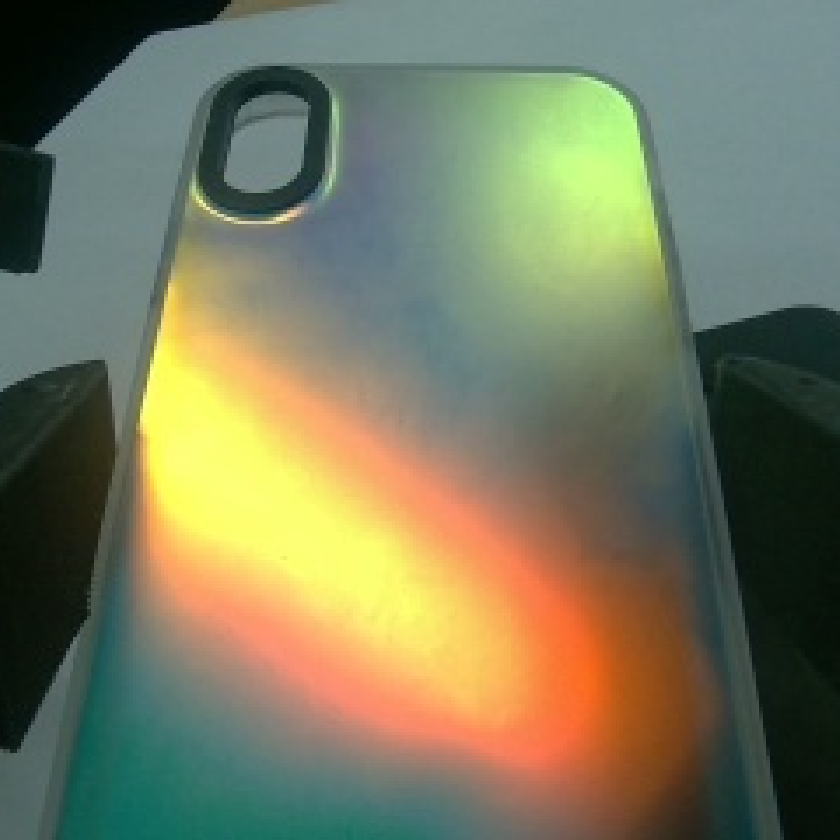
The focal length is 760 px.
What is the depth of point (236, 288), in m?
0.093
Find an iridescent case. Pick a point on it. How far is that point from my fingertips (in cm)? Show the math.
Where the fingertips would meet: at (416, 464), depth ≈ 11.2 cm
Iridescent case: at (414, 649), depth ≈ 7.4 cm
Forward = object depth - fingertip depth = 7.4 - 11.2 = -3.8 cm
Right of the fingertips ≈ -0.3 cm
Down from the fingertips ≈ 1.6 cm
Straight-line distance = sqrt(forward^2 + right^2 + down^2) = sqrt((-3.8)^2 + (-0.3)^2 + 1.6^2) = 4.1 cm
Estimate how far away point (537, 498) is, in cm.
8.0
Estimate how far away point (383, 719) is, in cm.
7.2
